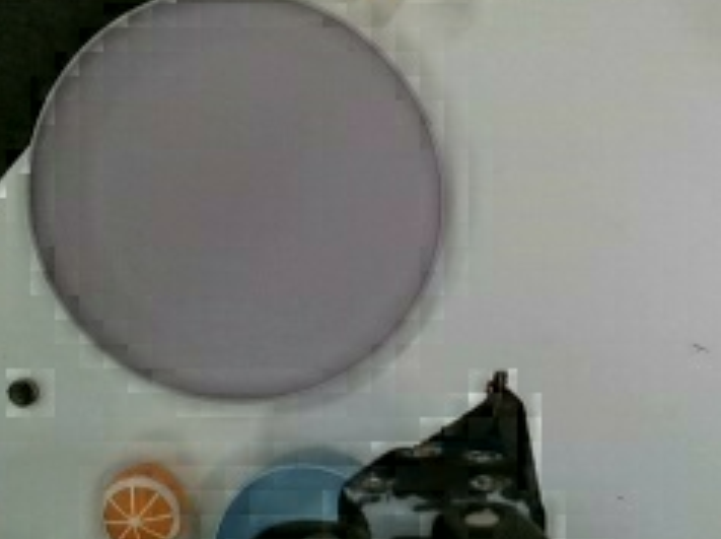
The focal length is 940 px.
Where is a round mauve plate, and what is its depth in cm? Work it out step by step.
Position in the image: (235, 190)
Endpoints: (31, 194), (442, 194)
Apparent size = 442 - 31 = 411 px
Real size ≈ 22.1 cm
Depth = focal length · real size / apparent size = 940 · 22.1 / 411 = 50.5 cm
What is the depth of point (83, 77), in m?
0.511
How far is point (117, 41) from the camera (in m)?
0.512
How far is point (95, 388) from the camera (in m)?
0.531
